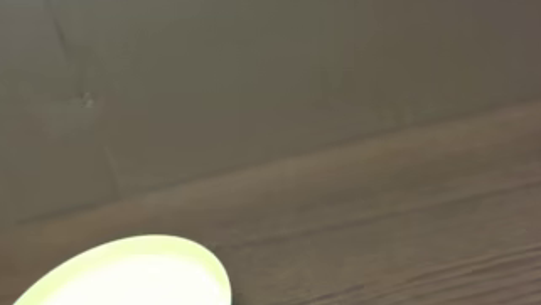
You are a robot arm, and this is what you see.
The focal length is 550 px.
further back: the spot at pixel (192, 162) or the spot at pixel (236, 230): the spot at pixel (192, 162)
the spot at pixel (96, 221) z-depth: 59.4 cm
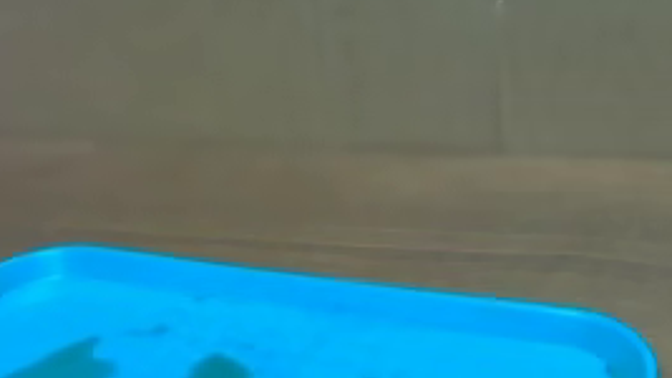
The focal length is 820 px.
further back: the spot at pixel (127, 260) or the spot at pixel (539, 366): the spot at pixel (127, 260)
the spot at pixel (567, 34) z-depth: 59.1 cm
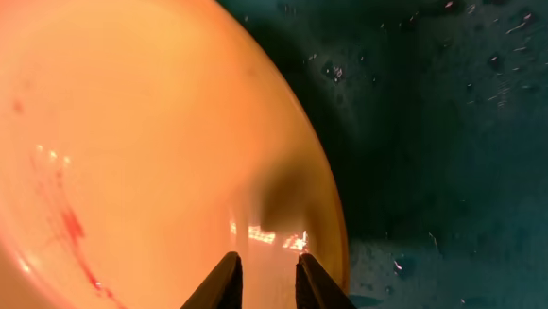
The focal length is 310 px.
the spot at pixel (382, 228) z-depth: 10.3 cm
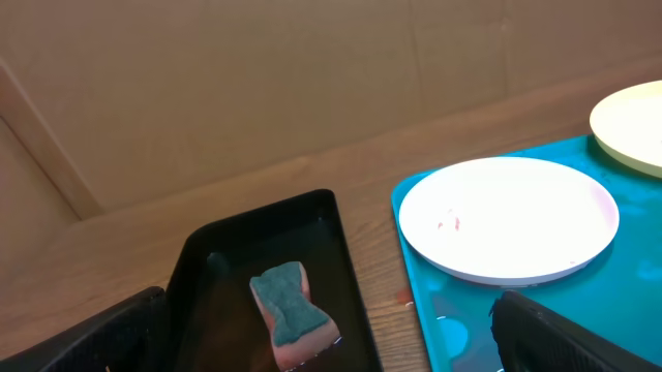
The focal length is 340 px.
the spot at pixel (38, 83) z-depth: 56.0 cm
